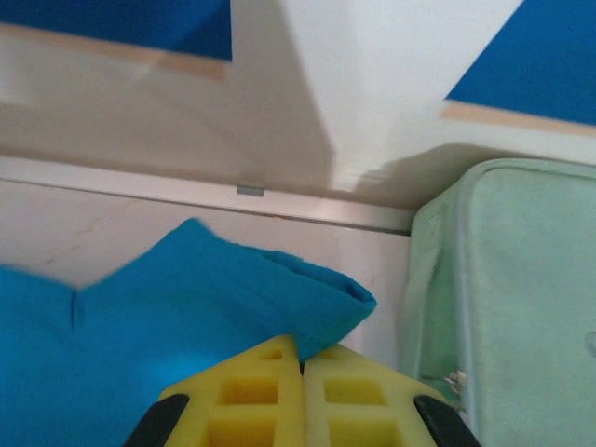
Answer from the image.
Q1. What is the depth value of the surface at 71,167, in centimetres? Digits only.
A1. 30.6

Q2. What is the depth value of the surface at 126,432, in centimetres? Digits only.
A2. 23.6

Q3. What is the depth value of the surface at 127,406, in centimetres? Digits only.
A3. 24.0

